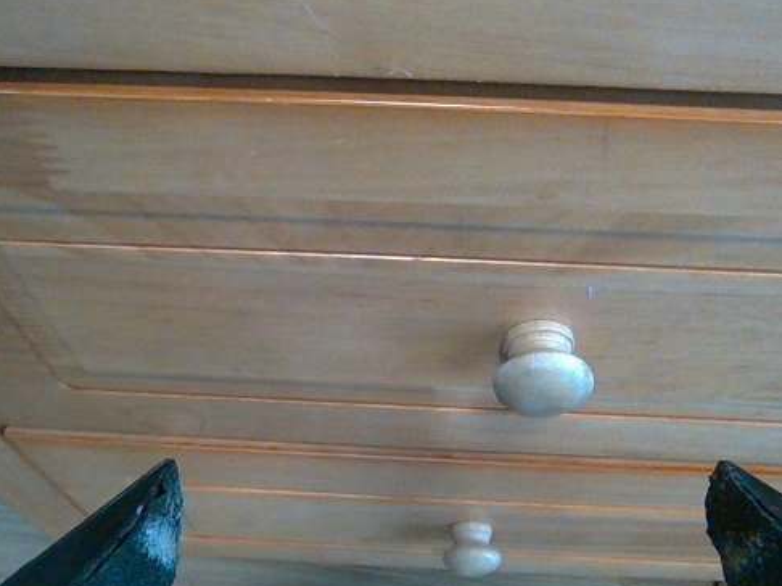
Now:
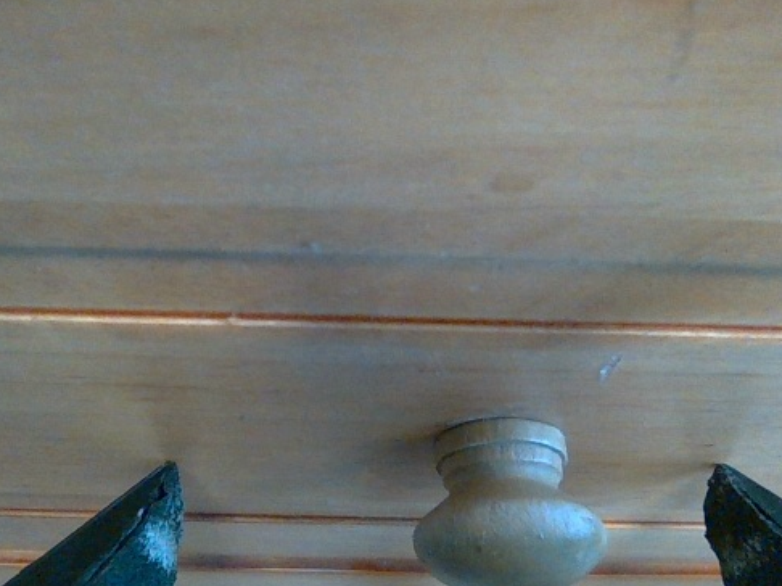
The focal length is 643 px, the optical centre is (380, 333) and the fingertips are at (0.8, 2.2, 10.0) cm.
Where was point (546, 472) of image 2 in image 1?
[562, 347]
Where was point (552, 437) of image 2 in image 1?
[566, 331]
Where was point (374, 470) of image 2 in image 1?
[470, 355]
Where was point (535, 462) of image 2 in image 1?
[556, 341]
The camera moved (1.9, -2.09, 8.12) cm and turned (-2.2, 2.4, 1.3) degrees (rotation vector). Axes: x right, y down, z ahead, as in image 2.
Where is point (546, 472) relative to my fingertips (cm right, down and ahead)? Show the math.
Same point in image 1: (562, 347)
Lens distortion: small
Corrected for the turn = (562, 347) rotated by (2.2, -2.4, -1.3) degrees = (533, 319)
Parallax in y = 319 - 472 = -153 px
Pixels from centre = 319 - 333 = -14 px
Depth = (focal length * move down - pixels from centre * move ahead) / parallax = (643 * (-2.09) - (-14) * 8.12) / (-153) = (-1343.87 - (-113.68)) / (-153) = -1230.19 / (-153) = 8.0 cm
Right of the camera = (x - centre x) * depth / focal length = (546 - 380) * 8.0 / 643 = 2.1 cm
Down from the camera = (y - centre y) * depth / focal length = (472 - 333) * 8.0 / 643 = 1.7 cm
Offset = (right, down, depth) - fingertips = (2.1, 1.7, 8.0) - (0.8, 2.2, 10.0) = (1.3, -0.5, -2.0) cm
Is that point where the fingertips would close? maybe
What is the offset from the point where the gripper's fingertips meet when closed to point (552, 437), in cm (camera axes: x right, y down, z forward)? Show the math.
Same point in image 1: (566, 331)
Lens distortion: small
Corrected for the turn = (566, 331) rotated by (2.2, -2.4, -1.3) degrees = (537, 303)
Parallax in y = 303 - 437 = -134 px
Pixels from centre = 303 - 333 = -30 px
Depth = (focal length * move down - pixels from centre * move ahead) / parallax = (643 * (-2.09) - (-30) * 8.12) / (-134) = (-1343.87 - (-243.6)) / (-134) = -1100.27 / (-134) = 8.2 cm
Right of the camera = (x - centre x) * depth / focal length = (552 - 380) * 8.2 / 643 = 2.2 cm
Down from the camera = (y - centre y) * depth / focal length = (437 - 333) * 8.2 / 643 = 1.3 cm
Offset = (right, down, depth) - fingertips = (2.2, 1.3, 8.2) - (0.8, 2.2, 10.0) = (1.4, -0.9, -1.8) cm
Is that point where the fingertips would close? maybe
